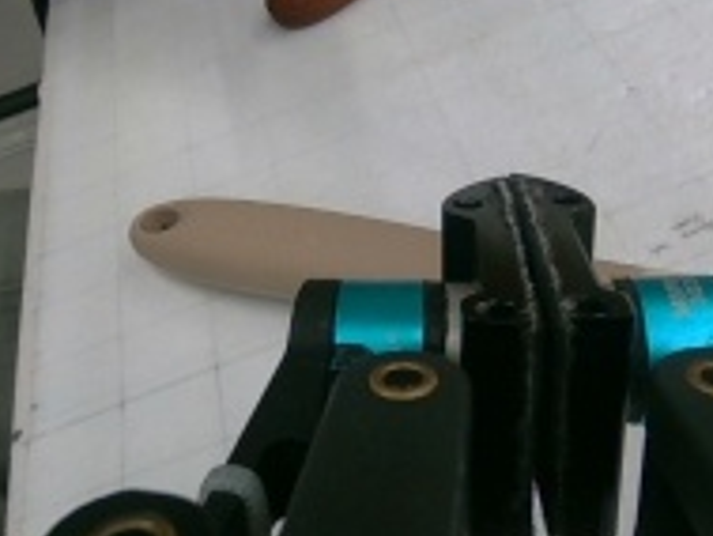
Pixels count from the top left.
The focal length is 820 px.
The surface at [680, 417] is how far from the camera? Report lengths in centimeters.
6.4

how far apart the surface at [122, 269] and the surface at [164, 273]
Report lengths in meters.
0.013

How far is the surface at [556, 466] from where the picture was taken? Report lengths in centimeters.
7.9

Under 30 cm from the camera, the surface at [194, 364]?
yes

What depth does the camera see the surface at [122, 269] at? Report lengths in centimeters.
22.4

